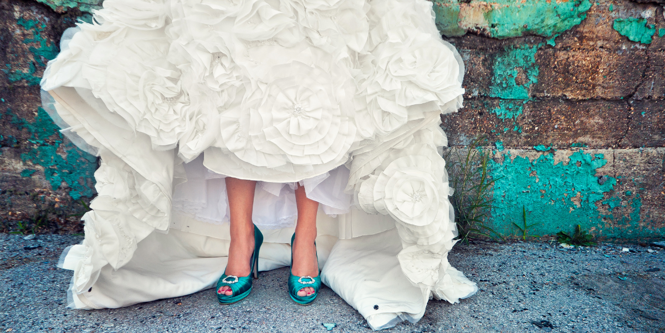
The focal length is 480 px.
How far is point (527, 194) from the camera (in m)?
1.79
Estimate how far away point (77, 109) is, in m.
1.19
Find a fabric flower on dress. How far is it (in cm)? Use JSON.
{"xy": [291, 120], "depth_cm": 119.2}
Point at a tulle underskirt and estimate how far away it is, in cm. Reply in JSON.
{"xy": [266, 196], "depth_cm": 159.5}
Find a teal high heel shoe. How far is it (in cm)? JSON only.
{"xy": [241, 281], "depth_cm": 139.5}
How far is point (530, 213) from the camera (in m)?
1.80
